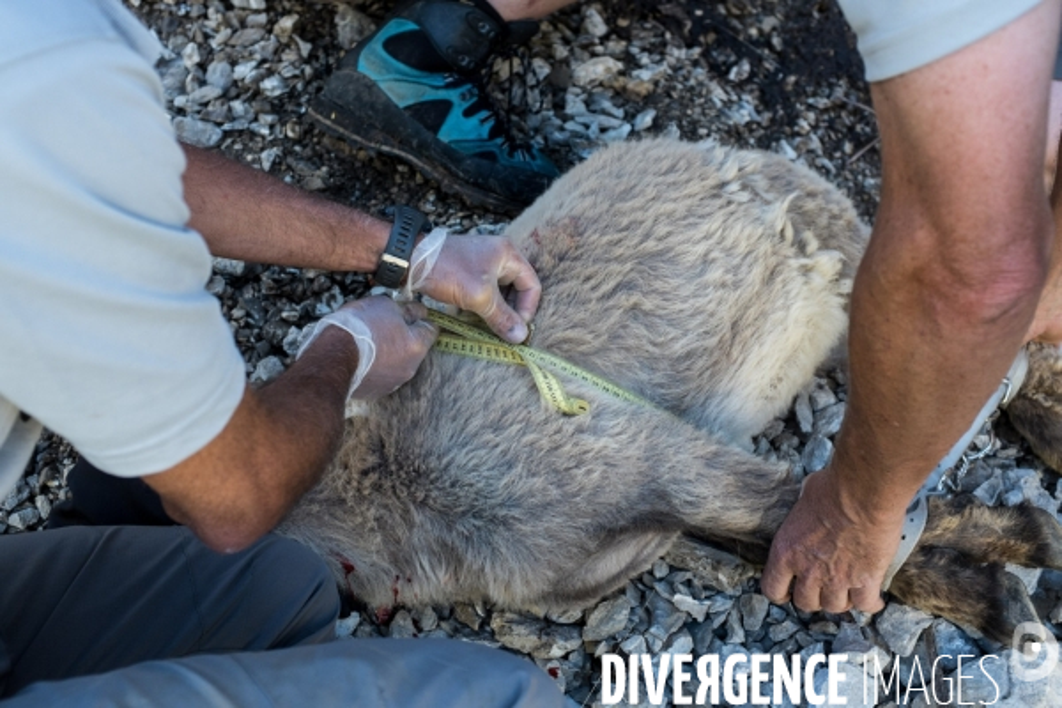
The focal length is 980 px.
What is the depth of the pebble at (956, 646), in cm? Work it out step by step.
Endpoints: (939, 619), (963, 662)
Real size ≈ 14.7 cm
Size in pixels = √((963 − 939)² + (662 − 619)²) = 49 px
Depth = focal length × real size / size in pixels = 980 × 14.7 / 49 = 294.0 cm
